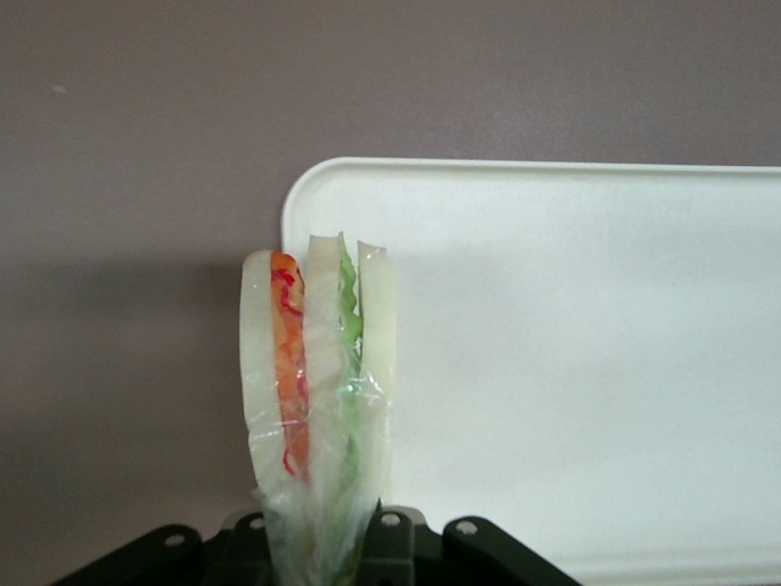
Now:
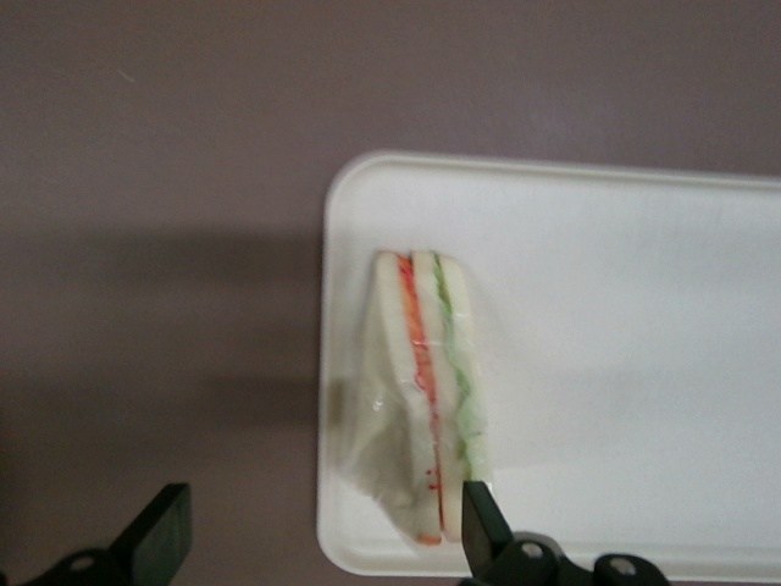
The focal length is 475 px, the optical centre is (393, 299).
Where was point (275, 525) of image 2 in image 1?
hidden
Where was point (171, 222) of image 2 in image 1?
[118, 240]
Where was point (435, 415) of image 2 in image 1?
moved
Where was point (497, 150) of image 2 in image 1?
[458, 149]
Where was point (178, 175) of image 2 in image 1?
[123, 189]
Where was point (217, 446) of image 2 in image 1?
[180, 477]
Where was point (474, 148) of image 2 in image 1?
[434, 147]
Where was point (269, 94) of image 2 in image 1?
[216, 101]
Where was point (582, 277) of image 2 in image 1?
[555, 276]
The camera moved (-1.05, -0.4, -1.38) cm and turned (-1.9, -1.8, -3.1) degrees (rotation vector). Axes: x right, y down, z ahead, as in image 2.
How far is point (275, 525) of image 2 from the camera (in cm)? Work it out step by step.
Match in image 1: hidden, so can't triangulate
Depth ≈ 30.7 cm
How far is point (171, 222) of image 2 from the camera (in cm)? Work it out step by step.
Match in image 1: (118, 240)
Lens distortion: small
With the camera's turn undone = (118, 240) rotated by (1.9, 1.8, 3.1) degrees = (140, 211)
Shift in x = 140 - 171 = -31 px
Pixels from centre = 140 - 393 = -253 px
Depth = (focal length · move right - pixels from centre · move ahead) / shift = (475 · (-1.05) - (-253) · (-1.38)) / (-31) = (-498.75 - 349.14) / (-31) = -847.89 / (-31) = 27.4 cm
